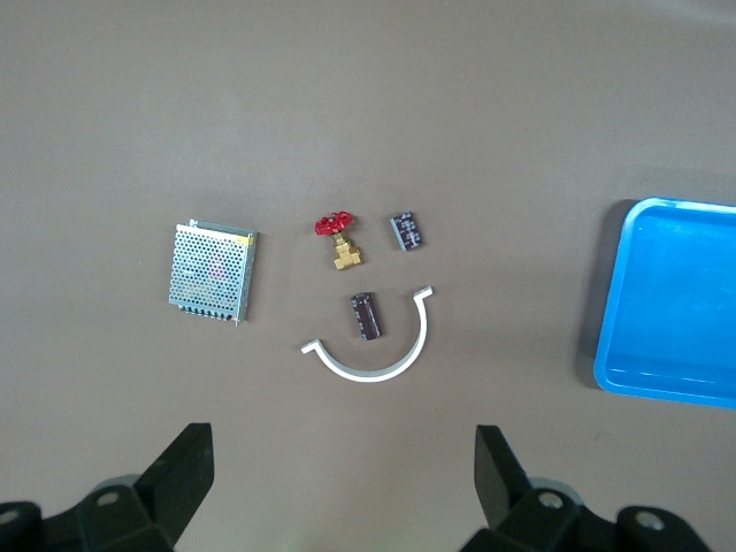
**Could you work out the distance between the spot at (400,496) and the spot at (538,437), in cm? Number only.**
22.5

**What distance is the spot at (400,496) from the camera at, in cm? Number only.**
67.5

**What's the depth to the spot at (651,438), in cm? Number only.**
64.0

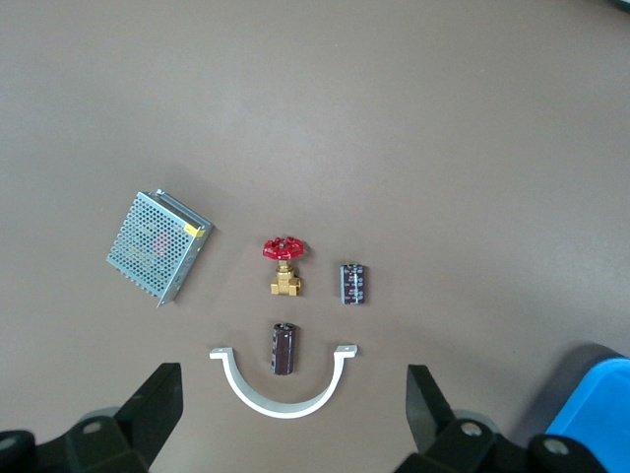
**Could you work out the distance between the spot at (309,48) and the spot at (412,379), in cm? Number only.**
45.1

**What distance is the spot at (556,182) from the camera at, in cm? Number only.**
43.6

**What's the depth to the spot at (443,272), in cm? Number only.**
47.0

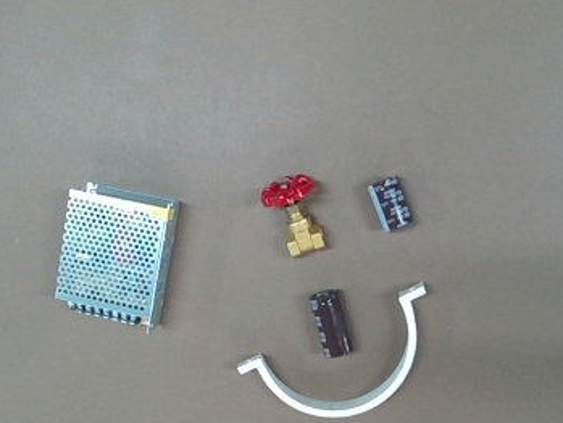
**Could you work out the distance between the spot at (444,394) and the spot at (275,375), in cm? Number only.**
17.1

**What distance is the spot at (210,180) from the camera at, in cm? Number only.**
62.6

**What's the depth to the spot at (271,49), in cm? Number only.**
61.1

